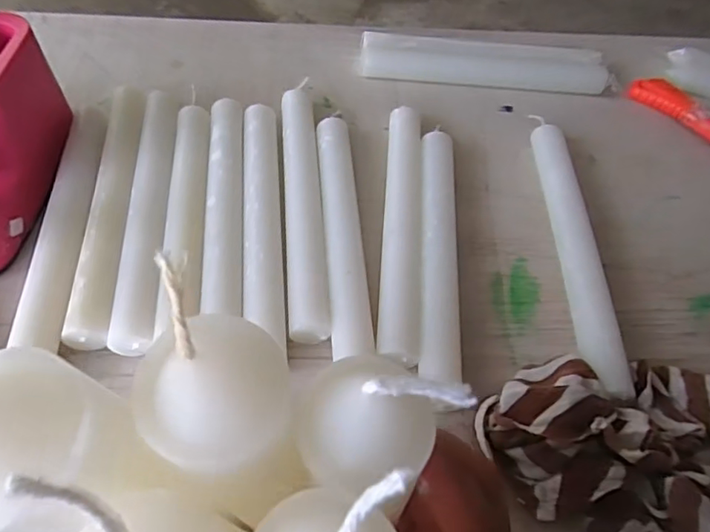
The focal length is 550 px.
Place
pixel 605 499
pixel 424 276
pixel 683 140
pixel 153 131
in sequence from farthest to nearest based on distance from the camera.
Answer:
pixel 683 140
pixel 153 131
pixel 424 276
pixel 605 499

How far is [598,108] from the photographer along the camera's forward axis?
553 millimetres

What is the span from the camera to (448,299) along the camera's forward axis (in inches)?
15.72

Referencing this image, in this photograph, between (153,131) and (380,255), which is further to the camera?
(153,131)

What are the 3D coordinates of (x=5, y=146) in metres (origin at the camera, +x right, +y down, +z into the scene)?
(-0.248, -0.085, 0.389)

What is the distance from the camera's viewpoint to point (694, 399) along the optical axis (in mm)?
372

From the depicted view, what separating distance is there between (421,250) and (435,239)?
15 millimetres

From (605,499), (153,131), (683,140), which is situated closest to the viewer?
(605,499)

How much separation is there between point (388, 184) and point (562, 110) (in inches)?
8.58

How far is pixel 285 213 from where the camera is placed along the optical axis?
1.438ft

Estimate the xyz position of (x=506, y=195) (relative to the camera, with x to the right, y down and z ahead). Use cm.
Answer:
(13.6, -6.4, 49.3)

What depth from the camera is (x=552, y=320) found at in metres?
0.42

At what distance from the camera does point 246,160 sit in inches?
18.07

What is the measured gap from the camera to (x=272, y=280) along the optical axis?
0.40m

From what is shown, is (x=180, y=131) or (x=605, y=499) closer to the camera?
(x=605, y=499)

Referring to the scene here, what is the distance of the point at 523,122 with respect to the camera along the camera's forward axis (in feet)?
1.80

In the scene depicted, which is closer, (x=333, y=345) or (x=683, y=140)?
(x=333, y=345)

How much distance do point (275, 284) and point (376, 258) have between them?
0.08 meters

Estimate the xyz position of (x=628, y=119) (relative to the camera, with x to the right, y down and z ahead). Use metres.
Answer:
(0.274, -0.146, 0.548)

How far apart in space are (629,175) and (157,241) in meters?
0.42

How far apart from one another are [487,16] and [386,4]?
414 mm

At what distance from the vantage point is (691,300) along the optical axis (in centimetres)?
44.1

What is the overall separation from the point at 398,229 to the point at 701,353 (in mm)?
247
